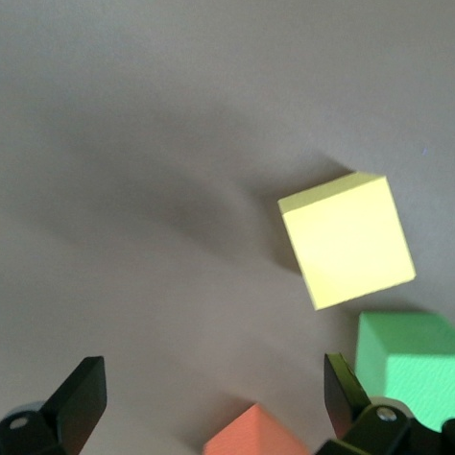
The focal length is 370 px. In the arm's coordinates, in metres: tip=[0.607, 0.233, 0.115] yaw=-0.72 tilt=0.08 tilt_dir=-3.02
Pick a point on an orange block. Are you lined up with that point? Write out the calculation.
Orange block: pixel (254, 435)
Spot straight below the gripper: (232, 277)
Gap right in the picture ~ 0.017 m
Gap up in the picture ~ -0.110 m
Picture right, in the arm's axes = (cos(yaw), sin(yaw)) = (cos(-0.72), sin(-0.72)) = (0.752, -0.659)
Picture up, in the arm's axes = (-sin(yaw), cos(yaw)) = (0.659, 0.752)
Move = gap right * picture right + gap up * picture up = 0.017 * (0.752, -0.659) + (-0.110) * (0.659, 0.752) = (-0.060, -0.094) m
Target = tip + move = (0.607, 0.233) + (-0.060, -0.094) = (0.547, 0.139) m
Length of the move = sqrt((-0.060)**2 + (-0.094)**2) = 0.112 m
Lined up (within 0.02 m)? 0.112 >= 0.02, so no
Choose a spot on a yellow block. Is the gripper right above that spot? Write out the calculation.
Yellow block: pixel (343, 224)
Spot straight below the gripper: (232, 277)
Gap right in the picture ~ 0.068 m
Gap up in the picture ~ 0.050 m
Picture right, in the arm's axes = (cos(yaw), sin(yaw)) = (cos(-0.72), sin(-0.72)) = (0.752, -0.659)
Picture up, in the arm's axes = (-sin(yaw), cos(yaw)) = (0.659, 0.752)
Move = gap right * picture right + gap up * picture up = 0.068 * (0.752, -0.659) + 0.050 * (0.659, 0.752) = (0.084, -0.007) m
Target = tip + move = (0.607, 0.233) + (0.084, -0.007) = (0.691, 0.226) m
Length of the move = sqrt(0.084**2 + (-0.007)**2) = 0.084 m
Lined up (within 0.02 m)? 0.084 >= 0.02, so no
